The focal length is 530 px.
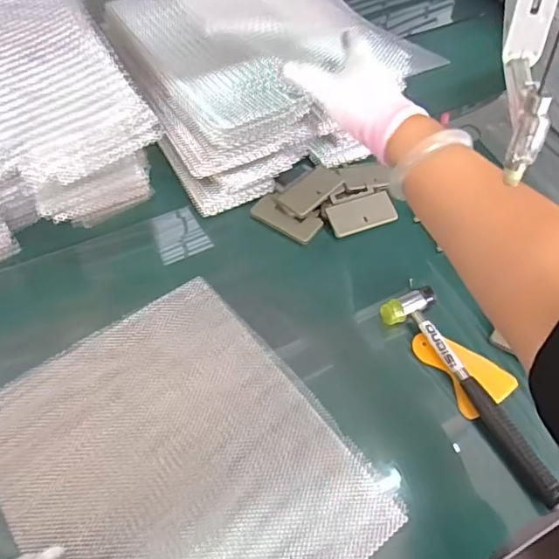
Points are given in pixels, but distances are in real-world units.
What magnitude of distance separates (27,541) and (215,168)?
1.358 ft

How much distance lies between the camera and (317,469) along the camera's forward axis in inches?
19.25

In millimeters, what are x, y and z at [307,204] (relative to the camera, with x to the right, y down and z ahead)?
(34, -92, 656)

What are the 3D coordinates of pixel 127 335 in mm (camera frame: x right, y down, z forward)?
(-160, 59, 559)

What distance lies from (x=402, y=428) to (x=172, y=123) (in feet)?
1.612

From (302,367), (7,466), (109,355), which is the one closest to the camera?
(7,466)

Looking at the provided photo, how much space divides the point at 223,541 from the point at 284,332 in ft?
1.254

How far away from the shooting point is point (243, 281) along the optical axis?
0.807 metres

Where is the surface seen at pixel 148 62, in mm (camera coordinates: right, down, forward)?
(-164, -273, 670)

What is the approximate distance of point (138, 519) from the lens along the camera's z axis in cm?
46.0

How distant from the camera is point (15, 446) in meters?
0.489

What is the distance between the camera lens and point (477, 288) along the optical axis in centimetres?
40.2

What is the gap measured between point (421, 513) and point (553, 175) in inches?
17.46

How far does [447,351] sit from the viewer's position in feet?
1.792

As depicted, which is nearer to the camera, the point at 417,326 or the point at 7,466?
the point at 7,466

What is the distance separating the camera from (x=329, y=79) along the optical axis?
47.6 centimetres

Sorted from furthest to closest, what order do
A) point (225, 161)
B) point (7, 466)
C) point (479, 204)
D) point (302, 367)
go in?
point (302, 367) → point (225, 161) → point (7, 466) → point (479, 204)

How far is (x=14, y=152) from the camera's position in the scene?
1.573 ft

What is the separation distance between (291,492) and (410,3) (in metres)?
0.995

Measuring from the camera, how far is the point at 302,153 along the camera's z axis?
72.8cm

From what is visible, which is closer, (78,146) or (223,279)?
(78,146)

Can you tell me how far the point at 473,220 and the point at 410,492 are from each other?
0.418 meters

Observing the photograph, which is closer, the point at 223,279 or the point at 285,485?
the point at 285,485
